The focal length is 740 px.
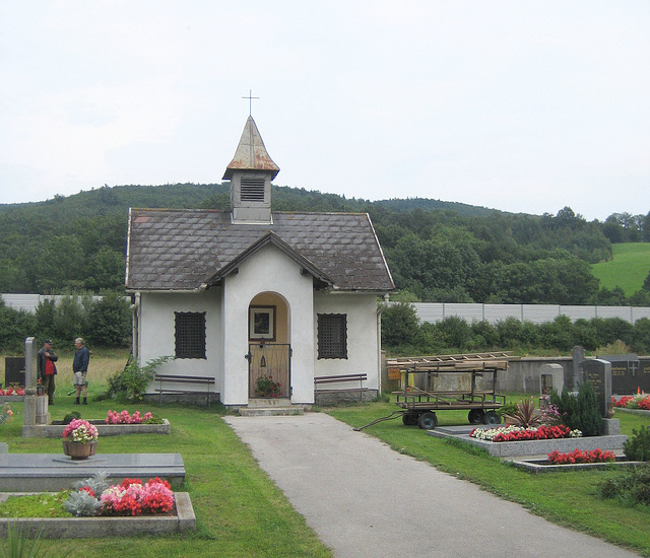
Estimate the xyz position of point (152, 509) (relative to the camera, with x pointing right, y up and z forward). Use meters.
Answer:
(-2.09, -2.80, 8.97)

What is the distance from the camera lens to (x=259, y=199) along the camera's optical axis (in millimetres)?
26531

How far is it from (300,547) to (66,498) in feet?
9.94

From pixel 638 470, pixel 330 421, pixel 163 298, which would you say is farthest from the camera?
pixel 163 298

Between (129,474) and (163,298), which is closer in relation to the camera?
(129,474)

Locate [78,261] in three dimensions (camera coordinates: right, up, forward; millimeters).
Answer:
(-21494, 1551, 64500)

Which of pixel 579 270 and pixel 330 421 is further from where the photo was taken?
pixel 579 270

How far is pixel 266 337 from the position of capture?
80.3ft

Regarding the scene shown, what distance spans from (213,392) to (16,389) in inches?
260

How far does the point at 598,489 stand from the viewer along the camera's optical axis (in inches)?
432

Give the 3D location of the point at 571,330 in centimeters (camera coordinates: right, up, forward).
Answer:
(1870, -389, 5612)

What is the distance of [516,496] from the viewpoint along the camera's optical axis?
35.7ft

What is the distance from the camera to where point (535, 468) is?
12656 millimetres

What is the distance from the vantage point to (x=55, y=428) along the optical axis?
15.7m

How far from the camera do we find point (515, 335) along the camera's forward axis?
179 ft

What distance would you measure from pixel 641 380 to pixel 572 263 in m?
53.5

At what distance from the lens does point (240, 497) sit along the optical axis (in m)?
10.6

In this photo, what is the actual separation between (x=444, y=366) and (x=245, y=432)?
16.6ft

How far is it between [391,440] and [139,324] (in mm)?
10683

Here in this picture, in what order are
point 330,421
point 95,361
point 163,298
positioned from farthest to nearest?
point 95,361
point 163,298
point 330,421

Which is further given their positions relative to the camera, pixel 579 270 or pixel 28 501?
pixel 579 270

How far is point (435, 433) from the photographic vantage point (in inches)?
655

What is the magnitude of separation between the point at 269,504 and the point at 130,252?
15762mm
